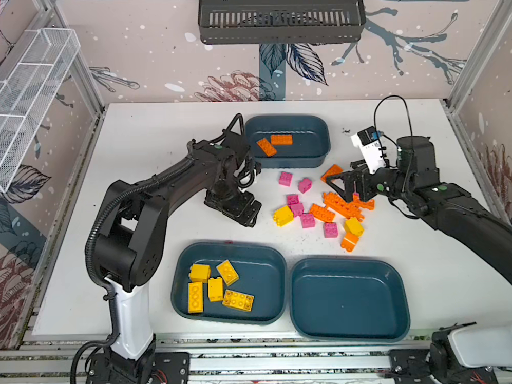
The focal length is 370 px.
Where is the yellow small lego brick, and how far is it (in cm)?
(354, 226), 94.2 cm
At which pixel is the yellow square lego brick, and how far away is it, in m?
(284, 216), 0.958 m
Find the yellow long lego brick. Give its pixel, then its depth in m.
(195, 290), 0.849 m
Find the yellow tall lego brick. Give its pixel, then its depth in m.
(215, 285), 0.839 m
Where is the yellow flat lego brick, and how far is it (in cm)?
(225, 269), 87.4 cm
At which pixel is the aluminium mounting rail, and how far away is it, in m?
(233, 367), 0.761 m
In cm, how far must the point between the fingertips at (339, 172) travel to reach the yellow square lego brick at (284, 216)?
19.4
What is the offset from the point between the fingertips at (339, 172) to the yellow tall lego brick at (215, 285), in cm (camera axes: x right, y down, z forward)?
-28.5, 25.1, -3.0
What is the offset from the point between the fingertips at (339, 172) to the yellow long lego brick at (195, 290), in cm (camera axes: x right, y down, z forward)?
-33.3, 26.7, -2.0
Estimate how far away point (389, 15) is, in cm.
106.6
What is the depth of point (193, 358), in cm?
77.8
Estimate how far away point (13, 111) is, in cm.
80.7
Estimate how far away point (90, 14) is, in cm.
104.4
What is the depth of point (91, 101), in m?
1.246
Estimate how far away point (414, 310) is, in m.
0.811
